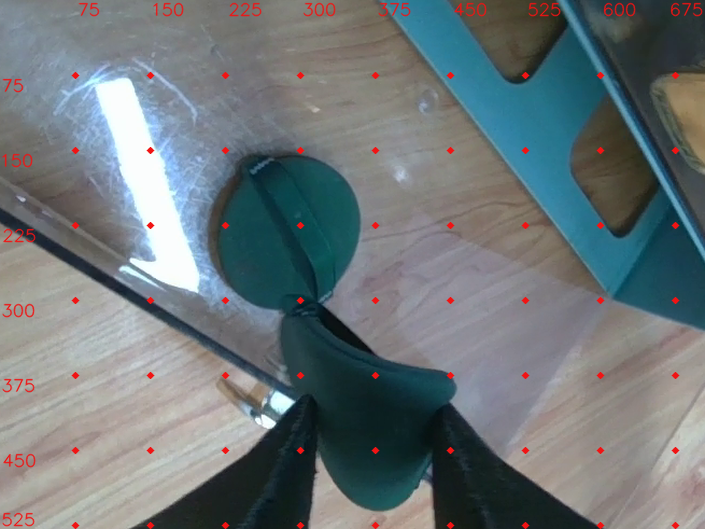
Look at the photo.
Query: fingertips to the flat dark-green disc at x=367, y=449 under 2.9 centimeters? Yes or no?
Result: yes
